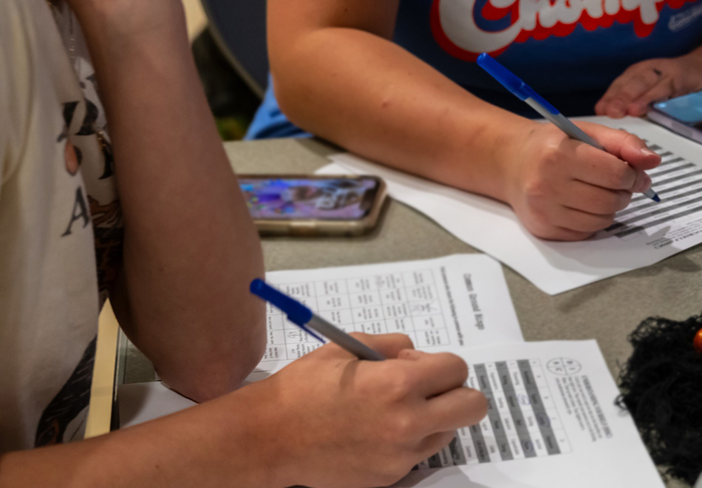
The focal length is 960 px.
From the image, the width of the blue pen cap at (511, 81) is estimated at 1cm.
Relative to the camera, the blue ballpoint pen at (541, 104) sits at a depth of 62cm.
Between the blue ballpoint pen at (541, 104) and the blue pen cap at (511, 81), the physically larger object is the blue ballpoint pen.
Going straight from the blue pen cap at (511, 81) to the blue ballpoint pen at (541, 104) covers 3cm.
